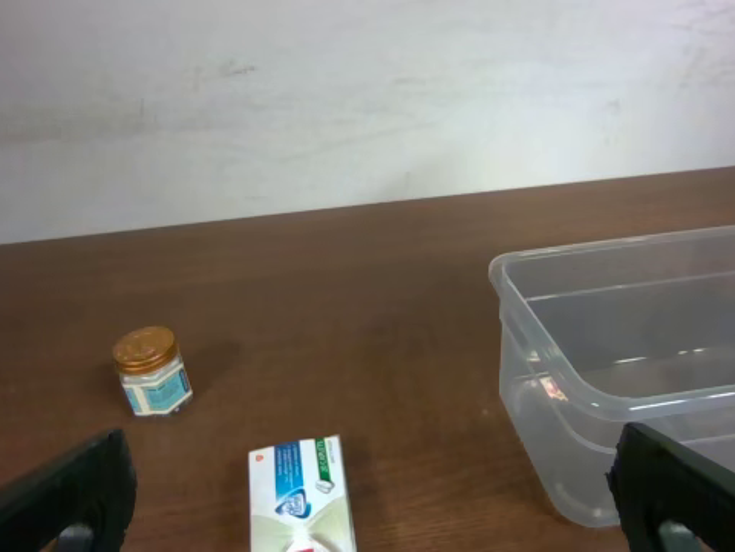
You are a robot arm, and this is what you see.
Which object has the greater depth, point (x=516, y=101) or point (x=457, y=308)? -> Of the pair point (x=516, y=101) and point (x=457, y=308), the one farther out is point (x=516, y=101).
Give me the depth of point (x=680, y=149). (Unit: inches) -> Relative to the camera, point (x=680, y=149) sits at a depth of 25 inches.
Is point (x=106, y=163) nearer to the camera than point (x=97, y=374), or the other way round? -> The nearer to the camera, of point (x=97, y=374) and point (x=106, y=163), is point (x=97, y=374).
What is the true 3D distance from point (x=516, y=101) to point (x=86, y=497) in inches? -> A straight line from point (x=516, y=101) to point (x=86, y=497) would be 24 inches long.
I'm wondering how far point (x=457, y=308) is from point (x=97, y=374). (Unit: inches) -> The distance from point (x=97, y=374) to point (x=457, y=308) is 11 inches.
